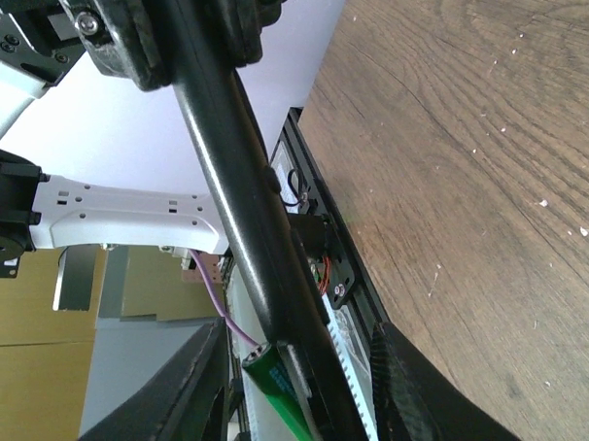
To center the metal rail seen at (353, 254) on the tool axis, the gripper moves 4.9 cm to the right and 18.3 cm down.
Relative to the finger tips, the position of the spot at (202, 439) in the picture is lower.
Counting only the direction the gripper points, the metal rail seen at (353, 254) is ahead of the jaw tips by 33.7 cm.
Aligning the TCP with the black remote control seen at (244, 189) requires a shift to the left.
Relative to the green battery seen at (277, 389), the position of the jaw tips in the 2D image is higher.
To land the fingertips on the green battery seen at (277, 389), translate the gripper 0.9 cm to the left, 0.3 cm down and 1.1 cm back.
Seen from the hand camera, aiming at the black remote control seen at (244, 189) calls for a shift up.
